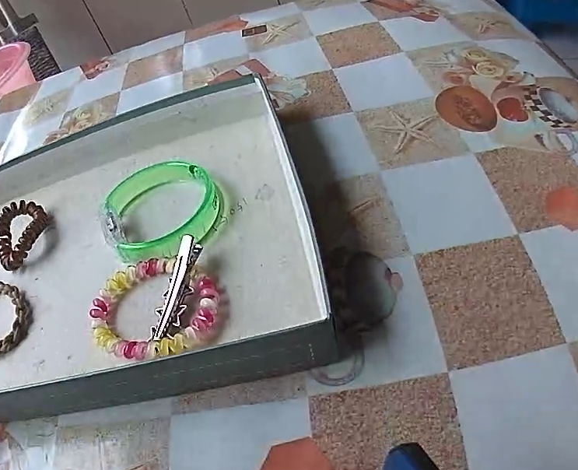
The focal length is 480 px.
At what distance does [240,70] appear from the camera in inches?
16.05

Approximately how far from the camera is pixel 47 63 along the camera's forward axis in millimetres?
1285

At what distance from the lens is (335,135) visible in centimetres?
31.8

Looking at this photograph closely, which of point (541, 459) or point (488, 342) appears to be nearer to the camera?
point (541, 459)

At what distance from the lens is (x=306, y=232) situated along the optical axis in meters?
0.238

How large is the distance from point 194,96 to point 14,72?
0.843 meters

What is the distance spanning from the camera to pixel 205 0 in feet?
4.569

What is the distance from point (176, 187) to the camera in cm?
30.9

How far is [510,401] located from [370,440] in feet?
0.213

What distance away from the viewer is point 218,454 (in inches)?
7.44

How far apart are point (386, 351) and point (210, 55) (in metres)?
0.344

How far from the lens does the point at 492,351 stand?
7.85 inches

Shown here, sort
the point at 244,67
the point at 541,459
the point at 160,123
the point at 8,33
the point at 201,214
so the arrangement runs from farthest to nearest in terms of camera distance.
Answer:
the point at 8,33 → the point at 244,67 → the point at 160,123 → the point at 201,214 → the point at 541,459

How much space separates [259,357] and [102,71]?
419 mm

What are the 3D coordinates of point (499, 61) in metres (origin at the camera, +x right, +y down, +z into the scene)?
(0.173, -0.141, 0.342)

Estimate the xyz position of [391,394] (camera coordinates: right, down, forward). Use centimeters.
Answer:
(4.6, 6.6, 19.5)

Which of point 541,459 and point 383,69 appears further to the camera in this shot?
point 383,69

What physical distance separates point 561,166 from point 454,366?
0.501ft

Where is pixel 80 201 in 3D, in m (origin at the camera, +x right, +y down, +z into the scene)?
(-0.149, -0.028, 0.323)

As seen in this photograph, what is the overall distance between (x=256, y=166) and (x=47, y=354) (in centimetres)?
17.4

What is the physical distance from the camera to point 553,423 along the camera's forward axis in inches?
6.74

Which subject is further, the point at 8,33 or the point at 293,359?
the point at 8,33

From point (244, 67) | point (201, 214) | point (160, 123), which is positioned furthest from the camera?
point (244, 67)
